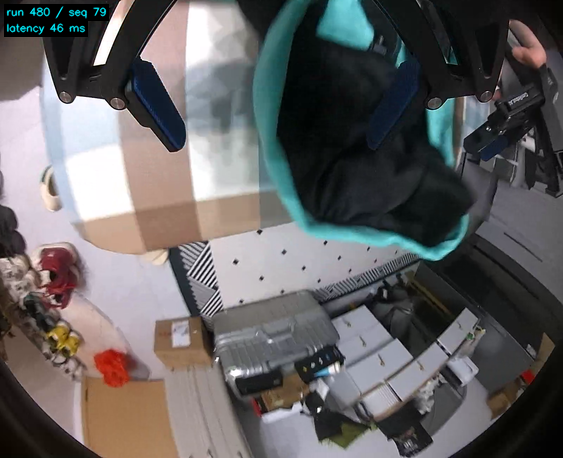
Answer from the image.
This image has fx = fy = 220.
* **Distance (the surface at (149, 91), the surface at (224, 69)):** 122 mm.
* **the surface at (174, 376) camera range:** 663 mm.
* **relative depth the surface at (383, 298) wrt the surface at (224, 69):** 1038 mm.
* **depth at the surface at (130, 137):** 150 mm.
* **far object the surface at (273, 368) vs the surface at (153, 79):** The surface at (273, 368).
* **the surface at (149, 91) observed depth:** 63 mm.
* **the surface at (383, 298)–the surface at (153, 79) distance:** 1469 mm.
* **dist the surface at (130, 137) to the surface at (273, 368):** 754 mm.
